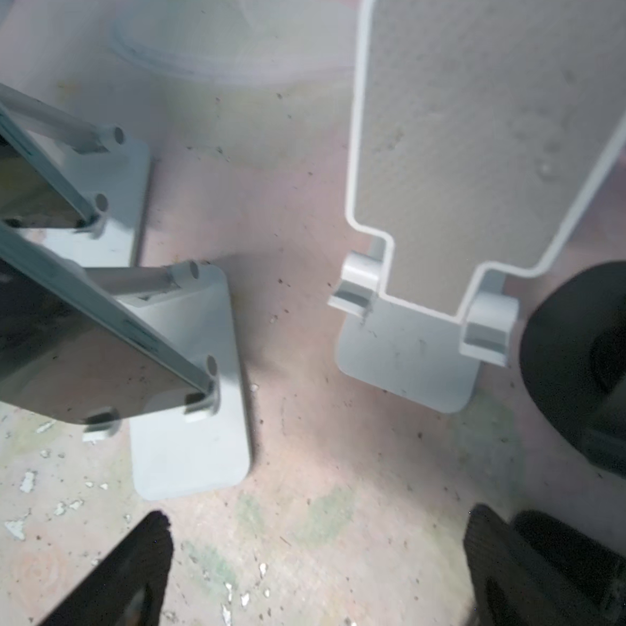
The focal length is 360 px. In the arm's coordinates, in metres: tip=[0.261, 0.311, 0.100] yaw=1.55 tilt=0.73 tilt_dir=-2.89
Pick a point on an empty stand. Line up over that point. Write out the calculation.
Empty stand: at (484, 151)
Going straight down, the gripper lands at: (350, 473)
Error right in the picture ~ 0.050 m
Error up in the picture ~ 0.089 m
Picture right, in the arm's axes = (cos(yaw), sin(yaw)) = (cos(1.55), sin(1.55)) = (0.021, 1.000)
Picture up, in the arm's axes = (-sin(yaw), cos(yaw)) = (-1.000, 0.021)
Move = error right * picture right + error up * picture up = 0.050 * (0.021, 1.000) + 0.089 * (-1.000, 0.021) = (-0.088, 0.052) m
Target = tip + move = (0.261, 0.311) + (-0.088, 0.052) = (0.173, 0.363) m
Length of the move = sqrt((-0.088)**2 + 0.052**2) = 0.102 m
Lined up before moving (within 0.02 m)? 0.102 >= 0.02, so no
